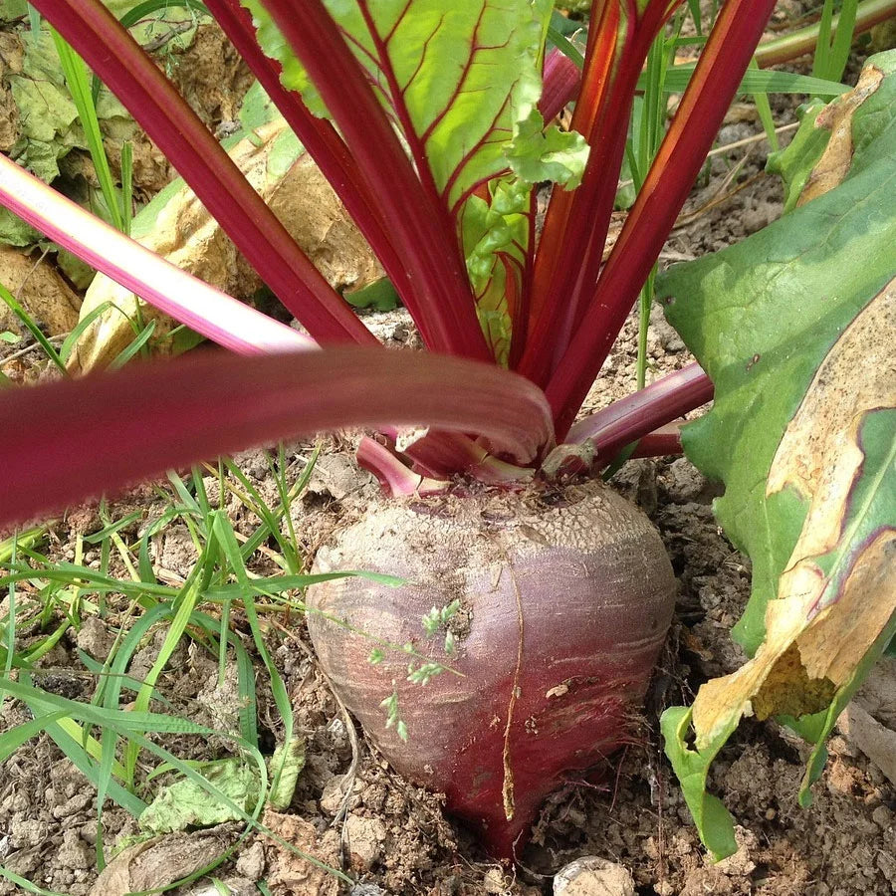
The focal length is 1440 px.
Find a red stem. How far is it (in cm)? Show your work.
Pixel: (644, 410)
Endpoints: (568, 442), (709, 378)
Span in the image = √((709 - 568)² + (442 - 378)²) = 155 px
True span ≈ 4.3 cm
Depth = focal length · true span / span in the image = 1440 · 4.3 / 155 = 39.9 cm
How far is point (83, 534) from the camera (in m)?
0.460
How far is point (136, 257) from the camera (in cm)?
39.2
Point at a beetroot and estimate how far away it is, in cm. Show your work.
Pixel: (508, 635)
Endpoints: (361, 722), (660, 546)
Span in the image = √((660 - 361)² + (722 - 546)²) = 347 px
True span ≈ 8.9 cm
Depth = focal length · true span / span in the image = 1440 · 8.9 / 347 = 36.9 cm
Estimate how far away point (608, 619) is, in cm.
36.7
